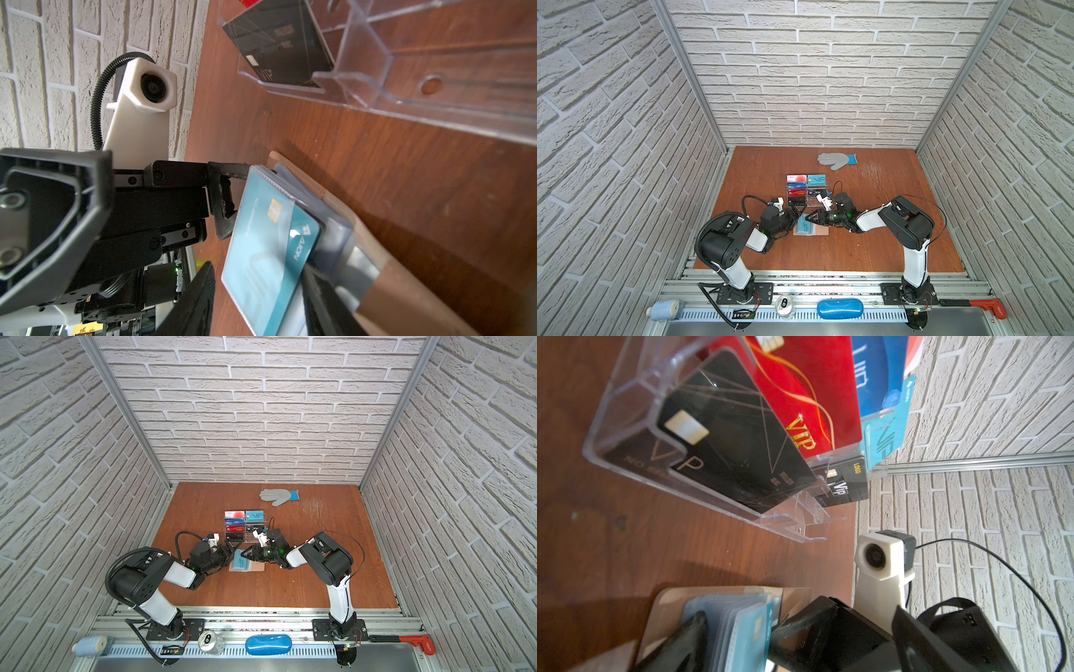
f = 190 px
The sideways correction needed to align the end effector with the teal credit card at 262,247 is 0.4 cm to the right.
